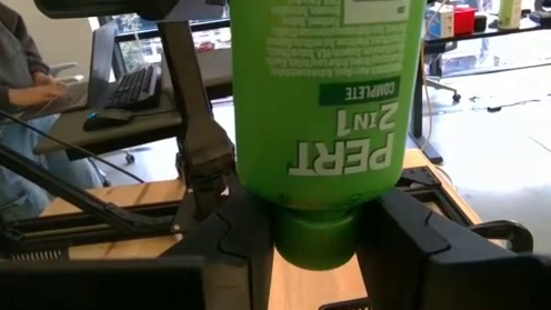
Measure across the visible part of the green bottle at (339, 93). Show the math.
Physical size ~ 3.8 cm
Endpoints: (234, 93), (411, 93)
Size in the image = 411 - 234 = 177 px
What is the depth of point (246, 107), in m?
0.077
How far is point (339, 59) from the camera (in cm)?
6.7
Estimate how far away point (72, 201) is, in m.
0.562
